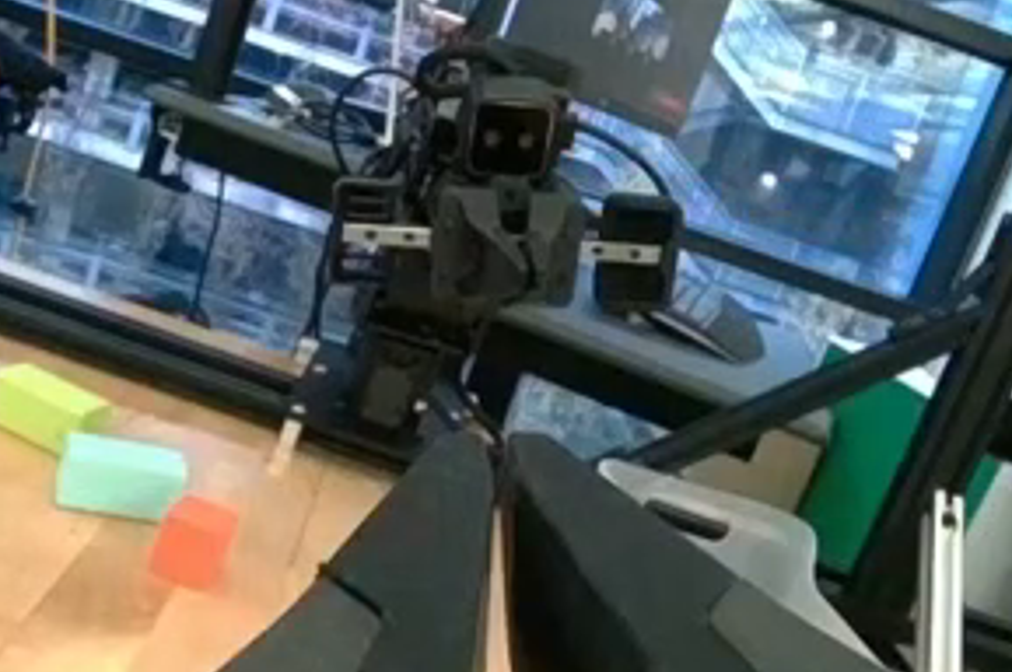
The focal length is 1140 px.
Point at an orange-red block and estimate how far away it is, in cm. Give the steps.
Position in the image: (204, 523)
Endpoints: (181, 581), (207, 502)
Apparent size = sqrt((207 - 181)^2 + (581 - 502)^2) = 83 px
Actual size: about 3.9 cm
Distance from the camera = focal length * actual size / apparent size = 1140 * 3.9 / 83 = 53.6 cm
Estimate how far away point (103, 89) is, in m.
3.584
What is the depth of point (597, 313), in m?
1.217
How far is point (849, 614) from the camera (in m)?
0.784
